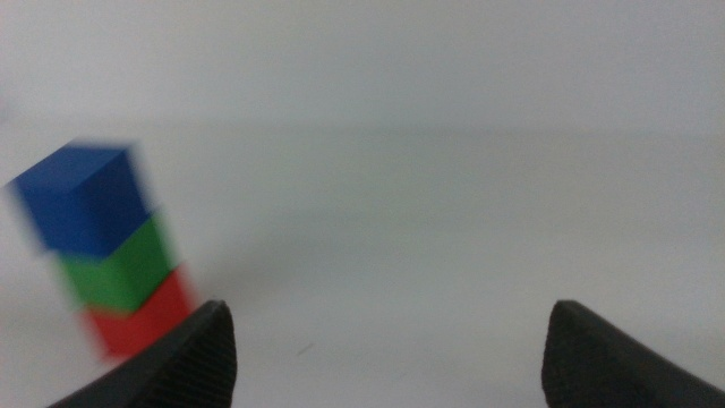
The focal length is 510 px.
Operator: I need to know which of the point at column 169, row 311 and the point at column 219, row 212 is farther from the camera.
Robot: The point at column 219, row 212
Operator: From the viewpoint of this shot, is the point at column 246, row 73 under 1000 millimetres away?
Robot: Yes
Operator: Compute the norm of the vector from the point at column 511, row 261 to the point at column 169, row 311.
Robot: ~262 millimetres
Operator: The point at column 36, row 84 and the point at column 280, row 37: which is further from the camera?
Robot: The point at column 36, row 84
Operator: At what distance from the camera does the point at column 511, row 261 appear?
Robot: ~410 millimetres
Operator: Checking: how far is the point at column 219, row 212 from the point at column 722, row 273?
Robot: ~429 millimetres
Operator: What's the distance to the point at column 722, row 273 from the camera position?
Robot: ~378 millimetres
